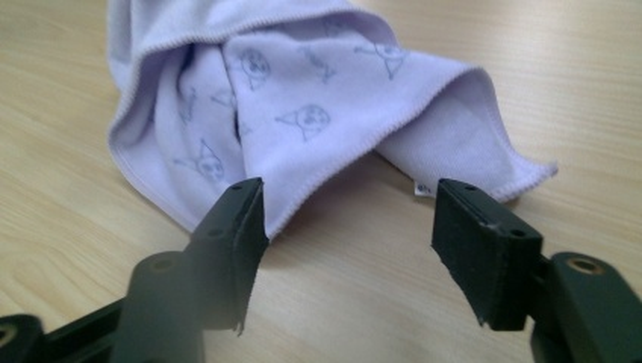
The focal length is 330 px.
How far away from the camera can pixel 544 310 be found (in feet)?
0.212

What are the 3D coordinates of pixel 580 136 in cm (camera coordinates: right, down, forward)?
(15.7, -2.7, 19.7)

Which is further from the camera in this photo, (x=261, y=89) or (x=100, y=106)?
(x=100, y=106)

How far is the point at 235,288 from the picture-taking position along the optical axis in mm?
73

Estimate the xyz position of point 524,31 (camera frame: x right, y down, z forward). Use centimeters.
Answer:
(17.7, -13.1, 28.4)

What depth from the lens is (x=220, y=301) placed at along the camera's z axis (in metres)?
0.072

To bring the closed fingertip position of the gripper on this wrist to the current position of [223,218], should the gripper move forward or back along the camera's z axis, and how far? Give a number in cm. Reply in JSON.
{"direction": "back", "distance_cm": 3.4}

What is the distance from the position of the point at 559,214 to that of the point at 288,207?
0.134 meters

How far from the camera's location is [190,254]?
7.1 cm

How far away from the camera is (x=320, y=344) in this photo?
13.0 centimetres

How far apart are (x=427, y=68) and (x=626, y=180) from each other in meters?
0.123

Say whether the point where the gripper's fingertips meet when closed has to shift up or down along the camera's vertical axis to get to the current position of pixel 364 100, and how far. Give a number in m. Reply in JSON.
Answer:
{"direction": "up", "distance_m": 0.048}

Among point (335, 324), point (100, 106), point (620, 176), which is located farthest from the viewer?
point (100, 106)

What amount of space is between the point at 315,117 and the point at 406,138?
4.9 cm

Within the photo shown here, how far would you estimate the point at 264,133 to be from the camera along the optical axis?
0.561 feet

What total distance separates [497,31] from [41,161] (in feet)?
1.196

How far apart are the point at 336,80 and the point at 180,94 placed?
0.094 m

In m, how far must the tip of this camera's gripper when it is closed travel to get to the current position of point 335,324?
0.057

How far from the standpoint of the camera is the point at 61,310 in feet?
0.477

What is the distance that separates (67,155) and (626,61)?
1.319 ft

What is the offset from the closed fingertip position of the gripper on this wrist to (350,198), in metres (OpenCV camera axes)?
(0.007, 0.003, 0.065)

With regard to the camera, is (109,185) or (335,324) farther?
(109,185)

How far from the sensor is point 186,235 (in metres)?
0.168

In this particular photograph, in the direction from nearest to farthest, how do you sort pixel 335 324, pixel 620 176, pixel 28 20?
pixel 335 324, pixel 620 176, pixel 28 20

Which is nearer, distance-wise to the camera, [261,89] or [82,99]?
[261,89]

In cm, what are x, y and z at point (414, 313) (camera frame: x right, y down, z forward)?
(3.9, 5.5, 13.5)

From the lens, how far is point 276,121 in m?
0.173
